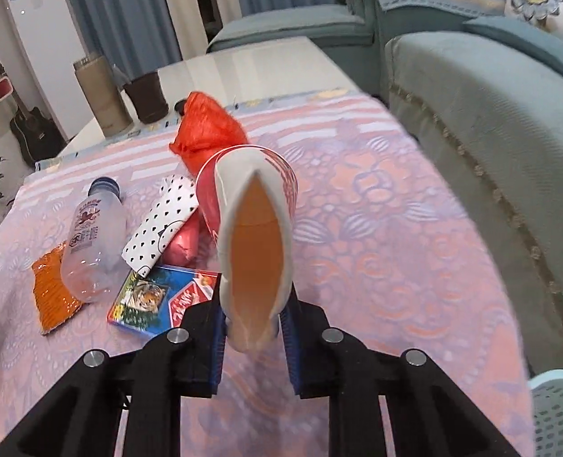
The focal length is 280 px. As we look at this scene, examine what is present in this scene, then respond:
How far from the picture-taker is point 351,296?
7.08 inches

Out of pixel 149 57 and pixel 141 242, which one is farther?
pixel 149 57

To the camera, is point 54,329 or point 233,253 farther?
point 54,329

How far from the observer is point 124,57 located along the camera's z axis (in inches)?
68.32

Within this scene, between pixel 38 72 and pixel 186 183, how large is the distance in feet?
7.36

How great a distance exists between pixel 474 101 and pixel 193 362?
0.70 m

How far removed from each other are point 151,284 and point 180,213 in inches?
2.28

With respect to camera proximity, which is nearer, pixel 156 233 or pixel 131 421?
pixel 131 421

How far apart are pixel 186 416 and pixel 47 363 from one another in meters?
0.15

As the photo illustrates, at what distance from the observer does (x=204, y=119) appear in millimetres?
188

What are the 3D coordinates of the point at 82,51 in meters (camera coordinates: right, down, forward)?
(-1.473, -1.342, 1.362)

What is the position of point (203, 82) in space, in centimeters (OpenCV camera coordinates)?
(-18.6, -36.1, 59.8)

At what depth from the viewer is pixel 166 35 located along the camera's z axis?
65.69 inches

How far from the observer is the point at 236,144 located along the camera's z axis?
19.1 cm

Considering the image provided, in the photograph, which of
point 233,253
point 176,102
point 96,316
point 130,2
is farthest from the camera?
point 130,2

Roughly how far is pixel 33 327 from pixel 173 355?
0.845 feet

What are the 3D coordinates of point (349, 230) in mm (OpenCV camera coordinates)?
(54, 1, 217)

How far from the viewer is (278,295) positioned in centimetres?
8.4

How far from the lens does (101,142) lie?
0.46m

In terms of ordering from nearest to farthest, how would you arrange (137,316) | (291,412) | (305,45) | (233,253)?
1. (233,253)
2. (291,412)
3. (137,316)
4. (305,45)

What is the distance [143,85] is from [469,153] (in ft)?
2.44

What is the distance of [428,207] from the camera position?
8.60 inches

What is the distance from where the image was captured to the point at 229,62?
710 millimetres
